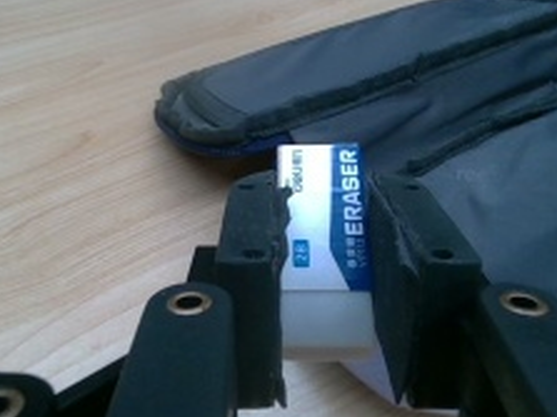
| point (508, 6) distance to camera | 27.1 cm. |
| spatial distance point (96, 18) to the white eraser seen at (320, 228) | 29.7 cm. |
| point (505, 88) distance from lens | 25.1 cm. |
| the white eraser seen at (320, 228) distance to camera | 10.5 cm. |
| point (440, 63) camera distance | 22.6 cm. |
